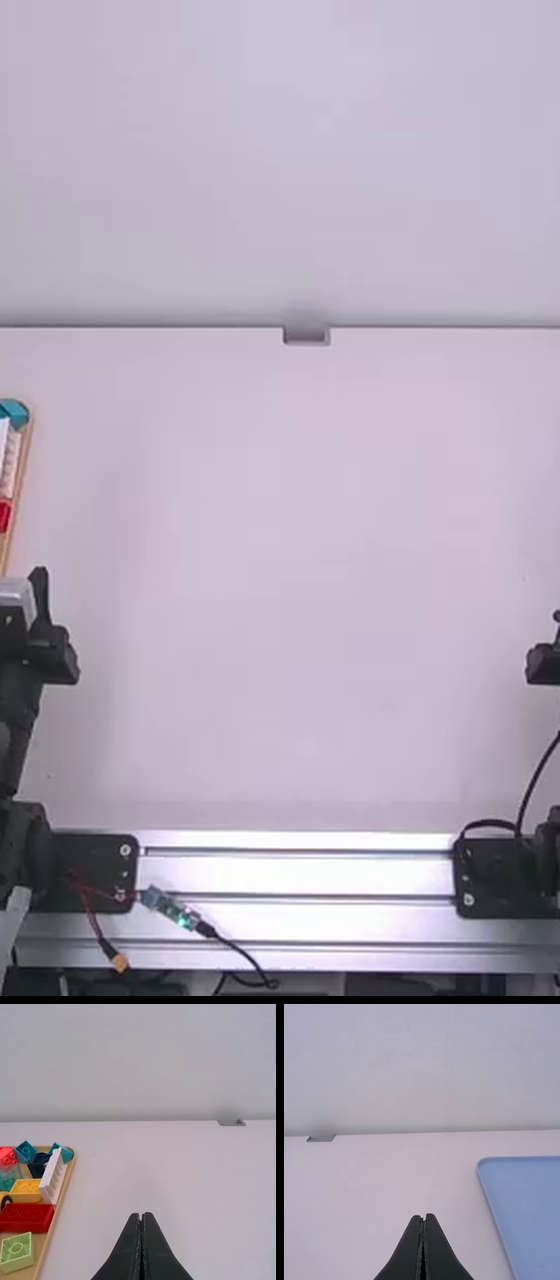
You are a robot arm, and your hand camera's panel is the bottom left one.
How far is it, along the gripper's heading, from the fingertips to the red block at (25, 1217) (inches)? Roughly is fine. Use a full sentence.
The approach depth from the fingertips to the red block at (25, 1217) is about 6 in.
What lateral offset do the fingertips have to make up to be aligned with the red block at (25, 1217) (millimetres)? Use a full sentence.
The lateral shift required before the jaws line up with the red block at (25, 1217) is 146 mm to the left.
